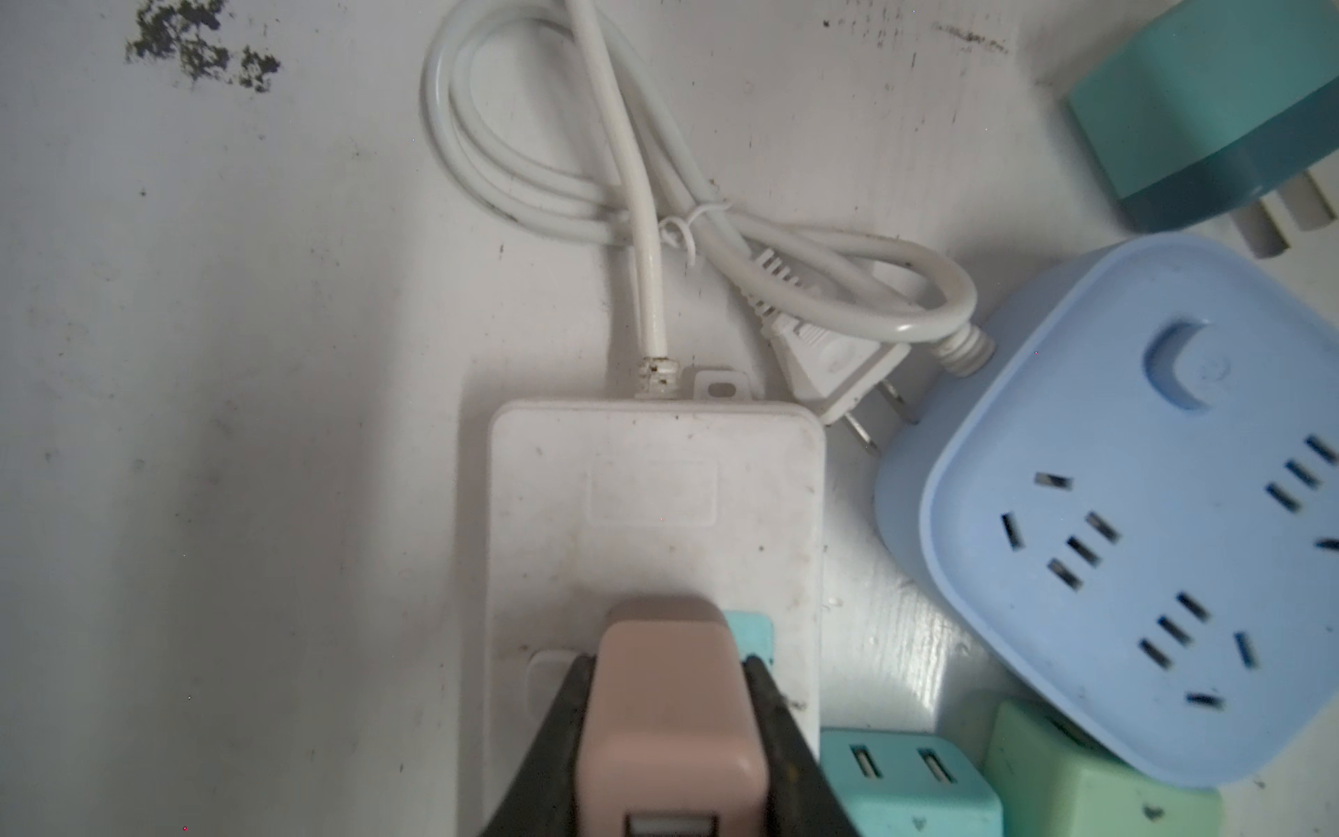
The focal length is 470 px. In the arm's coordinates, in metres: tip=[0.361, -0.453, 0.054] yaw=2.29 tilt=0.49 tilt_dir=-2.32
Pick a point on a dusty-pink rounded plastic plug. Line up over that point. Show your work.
Dusty-pink rounded plastic plug: at (674, 724)
Where the gripper would land: (662, 680)
Offset right in the image ≈ 0.003 m
Offset up in the image ≈ 0.009 m (as if seen from straight overhead; perspective puts the point's pixel below the landing spot)
Image right, in the arm's axes = (cos(yaw), sin(yaw)) = (cos(2.29), sin(2.29)) = (-0.659, 0.752)
Image up, in the arm's axes = (-sin(yaw), cos(yaw)) = (-0.752, -0.659)
Move = offset right · image right + offset up · image up = 0.003 · (-0.659, 0.752) + 0.009 · (-0.752, -0.659) = (-0.009, -0.004) m
Goal = tip + move = (0.361, -0.453) + (-0.009, -0.004) = (0.352, -0.457) m
Length of the move = √((-0.009)² + (-0.004)²) = 0.010 m
Already lined up (within 0.02 m)? 0.010 < 0.02, so yes
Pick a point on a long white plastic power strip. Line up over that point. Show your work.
Long white plastic power strip: at (653, 499)
Where the gripper would land: (662, 680)
Offset right in the image ≈ -0.003 m
Offset up in the image ≈ 0.032 m
Image right, in the arm's axes = (cos(yaw), sin(yaw)) = (cos(2.29), sin(2.29)) = (-0.659, 0.752)
Image up, in the arm's axes = (-sin(yaw), cos(yaw)) = (-0.752, -0.659)
Move = offset right · image right + offset up · image up = -0.003 · (-0.659, 0.752) + 0.032 · (-0.752, -0.659) = (-0.022, -0.023) m
Goal = tip + move = (0.361, -0.453) + (-0.022, -0.023) = (0.339, -0.476) m
Length of the move = √((-0.022)² + (-0.023)²) = 0.032 m
Already lined up (within 0.02 m)? 0.032 ≥ 0.02, so no
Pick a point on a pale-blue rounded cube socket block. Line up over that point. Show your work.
Pale-blue rounded cube socket block: at (1130, 508)
Where the gripper would land: (662, 680)
Offset right in the image ≈ 0.102 m
Offset up in the image ≈ 0.030 m
Image right, in the arm's axes = (cos(yaw), sin(yaw)) = (cos(2.29), sin(2.29)) = (-0.659, 0.752)
Image up, in the arm's axes = (-sin(yaw), cos(yaw)) = (-0.752, -0.659)
Move = offset right · image right + offset up · image up = 0.102 · (-0.659, 0.752) + 0.030 · (-0.752, -0.659) = (-0.090, 0.057) m
Goal = tip + move = (0.361, -0.453) + (-0.090, 0.057) = (0.271, -0.396) m
Length of the move = √((-0.090)² + 0.057²) = 0.107 m
Already lined up (within 0.02 m)? 0.107 ≥ 0.02, so no
